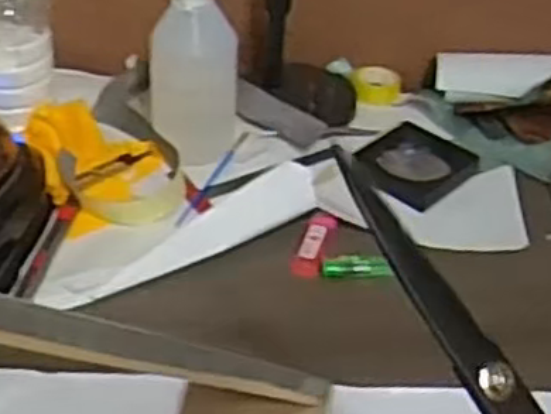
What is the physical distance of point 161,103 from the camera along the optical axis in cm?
86.4

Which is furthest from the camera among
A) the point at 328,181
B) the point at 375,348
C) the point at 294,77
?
the point at 294,77

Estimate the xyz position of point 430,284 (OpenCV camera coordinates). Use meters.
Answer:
(0.064, 0.032, 0.394)

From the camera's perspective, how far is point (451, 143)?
3.005ft

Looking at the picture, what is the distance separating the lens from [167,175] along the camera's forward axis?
0.86m

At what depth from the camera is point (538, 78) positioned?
0.96 meters

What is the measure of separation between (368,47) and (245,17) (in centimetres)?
14.3

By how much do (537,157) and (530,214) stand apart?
0.07m

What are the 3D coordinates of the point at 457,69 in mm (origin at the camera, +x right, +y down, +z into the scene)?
(188, -142, 977)

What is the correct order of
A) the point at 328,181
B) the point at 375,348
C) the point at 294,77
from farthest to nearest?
the point at 294,77 → the point at 328,181 → the point at 375,348

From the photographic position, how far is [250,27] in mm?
972

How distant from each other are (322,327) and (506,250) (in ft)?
0.63

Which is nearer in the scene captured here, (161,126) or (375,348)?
(375,348)

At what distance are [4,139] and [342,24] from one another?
39.6cm

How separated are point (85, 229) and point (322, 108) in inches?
11.42

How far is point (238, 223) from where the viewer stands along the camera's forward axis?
30.78 inches

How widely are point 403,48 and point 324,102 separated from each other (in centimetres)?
11.6

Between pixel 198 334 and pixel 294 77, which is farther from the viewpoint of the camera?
pixel 294 77

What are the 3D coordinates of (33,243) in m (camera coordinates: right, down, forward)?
(-0.197, 0.029, 0.784)

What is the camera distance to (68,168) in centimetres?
82.9

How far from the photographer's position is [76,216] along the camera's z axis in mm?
824

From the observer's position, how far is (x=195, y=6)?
0.82m
